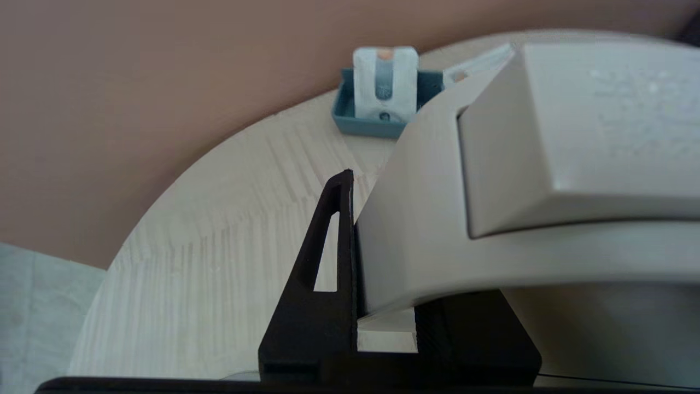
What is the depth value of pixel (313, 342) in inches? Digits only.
2.8

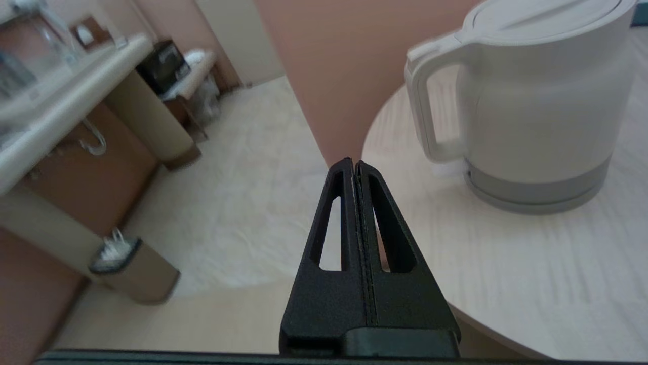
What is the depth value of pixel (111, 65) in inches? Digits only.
65.5

